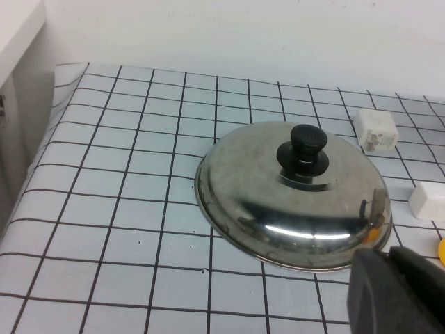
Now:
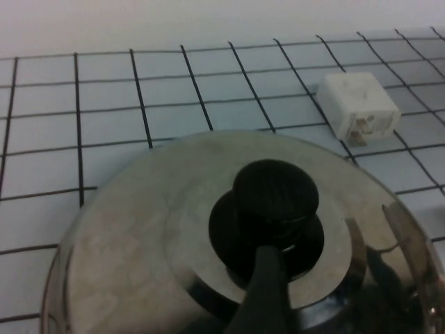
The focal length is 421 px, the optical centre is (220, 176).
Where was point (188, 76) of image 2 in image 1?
[279, 98]
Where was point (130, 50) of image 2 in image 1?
[247, 79]
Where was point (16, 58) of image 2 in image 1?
[185, 73]
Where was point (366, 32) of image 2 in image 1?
[401, 93]
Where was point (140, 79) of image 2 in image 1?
[250, 95]
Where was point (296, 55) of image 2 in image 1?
[348, 98]
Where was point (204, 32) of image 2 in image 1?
[293, 75]
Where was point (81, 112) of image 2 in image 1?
[217, 105]
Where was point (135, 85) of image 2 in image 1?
[248, 97]
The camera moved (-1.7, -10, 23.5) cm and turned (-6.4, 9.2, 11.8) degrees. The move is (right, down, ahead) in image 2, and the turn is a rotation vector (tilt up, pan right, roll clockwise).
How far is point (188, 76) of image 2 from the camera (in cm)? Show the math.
Same point in image 1: (279, 98)
Lens distortion: small
Without the rotation = (279, 98) rotated by (6.4, -9.2, -11.8) degrees = (190, 45)
Shift in y = 45 - 76 = -31 px
Pixels from centre = 45 - 176 = -131 px
Depth = (focal length * move down - pixels from centre * move ahead) / shift = (421 * (-10) - (-131) * 23.5) / (-31) = (-4210 - (-3078.5)) / (-31) = -1131.5 / (-31) = 36.5 cm
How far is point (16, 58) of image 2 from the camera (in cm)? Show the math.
Same point in image 1: (185, 73)
Lens distortion: small
Without the rotation = (185, 73) rotated by (6.4, -9.2, -11.8) degrees = (86, 35)
Shift in x = 86 - 16 = 70 px
Pixels from centre = 86 - 220 = -134 px
Depth = (focal length * move right - pixels from centre * move ahead) / shift = (421 * (-1.7) - (-134) * 23.5) / 70 = (-715.7 - (-3149)) / 70 = 2433.3 / 70 = 34.8 cm
